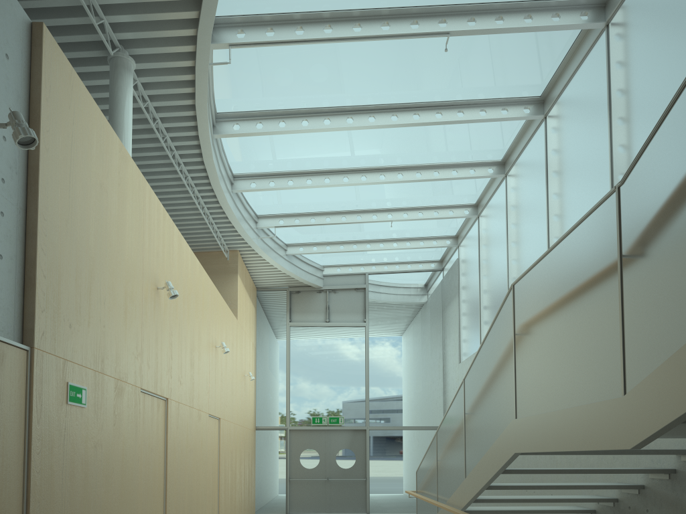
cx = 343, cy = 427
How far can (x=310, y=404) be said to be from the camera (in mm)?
14232

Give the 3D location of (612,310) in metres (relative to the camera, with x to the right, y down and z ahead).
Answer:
(1.30, -0.56, 2.74)

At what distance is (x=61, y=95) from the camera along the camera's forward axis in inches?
150

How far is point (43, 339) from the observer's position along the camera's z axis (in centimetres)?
356

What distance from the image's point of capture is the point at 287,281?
13923 millimetres

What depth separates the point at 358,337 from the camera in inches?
565

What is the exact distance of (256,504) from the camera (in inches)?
554

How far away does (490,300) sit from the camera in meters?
10.3

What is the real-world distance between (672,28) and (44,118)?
16.7ft

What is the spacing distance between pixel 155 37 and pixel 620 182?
476 centimetres

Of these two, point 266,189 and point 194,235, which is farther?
point 194,235

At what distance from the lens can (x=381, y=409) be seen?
1427 cm

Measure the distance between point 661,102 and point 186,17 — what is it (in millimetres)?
4296

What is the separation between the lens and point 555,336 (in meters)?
3.44

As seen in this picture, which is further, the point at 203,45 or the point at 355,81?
the point at 355,81

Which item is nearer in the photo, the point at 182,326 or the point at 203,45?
the point at 203,45

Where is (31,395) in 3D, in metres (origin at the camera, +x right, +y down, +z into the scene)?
(-1.89, -0.19, 3.44)

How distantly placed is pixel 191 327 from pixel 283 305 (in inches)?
280

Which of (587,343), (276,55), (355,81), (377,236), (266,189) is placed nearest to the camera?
(587,343)

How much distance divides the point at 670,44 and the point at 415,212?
6391 millimetres

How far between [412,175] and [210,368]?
4583mm

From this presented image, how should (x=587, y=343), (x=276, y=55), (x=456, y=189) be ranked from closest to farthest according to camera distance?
(x=587, y=343) < (x=276, y=55) < (x=456, y=189)

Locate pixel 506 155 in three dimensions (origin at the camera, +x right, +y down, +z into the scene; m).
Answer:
(2.62, -4.37, 9.14)
